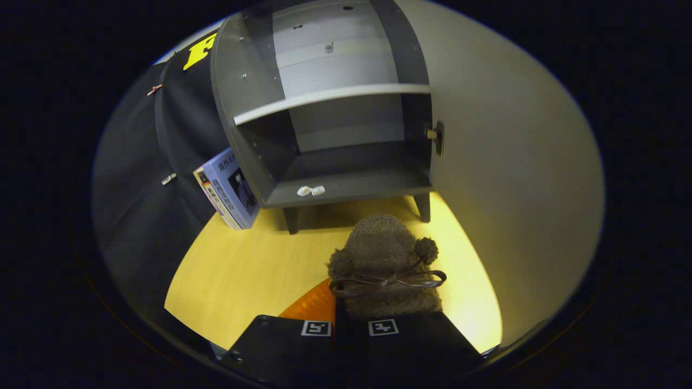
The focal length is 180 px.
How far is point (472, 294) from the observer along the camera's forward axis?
21.6cm

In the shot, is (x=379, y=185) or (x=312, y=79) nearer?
(x=379, y=185)

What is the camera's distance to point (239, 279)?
32.2 cm

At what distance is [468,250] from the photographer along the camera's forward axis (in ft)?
0.97

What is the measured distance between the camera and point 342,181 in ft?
1.18

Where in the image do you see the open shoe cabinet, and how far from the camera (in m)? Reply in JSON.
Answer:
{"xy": [330, 183], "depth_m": 0.360}

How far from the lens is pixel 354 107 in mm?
444

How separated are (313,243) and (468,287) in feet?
1.13

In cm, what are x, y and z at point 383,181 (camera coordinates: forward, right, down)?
(33.7, 6.3, -4.5)

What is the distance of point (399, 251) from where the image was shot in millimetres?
127

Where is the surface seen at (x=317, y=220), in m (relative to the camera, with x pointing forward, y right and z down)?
(0.457, -0.089, 0.056)

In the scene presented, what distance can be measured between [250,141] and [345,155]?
25.8 centimetres

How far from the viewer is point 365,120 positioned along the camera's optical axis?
47.3 cm

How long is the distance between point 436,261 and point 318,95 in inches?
15.08

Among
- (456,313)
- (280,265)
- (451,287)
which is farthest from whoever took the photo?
(280,265)

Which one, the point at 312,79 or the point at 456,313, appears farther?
the point at 312,79

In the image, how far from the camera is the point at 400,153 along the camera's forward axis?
0.43 meters

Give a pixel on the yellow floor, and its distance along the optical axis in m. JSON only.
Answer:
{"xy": [254, 270], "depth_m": 0.341}

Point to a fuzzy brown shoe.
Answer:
(384,259)

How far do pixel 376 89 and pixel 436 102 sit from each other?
96mm
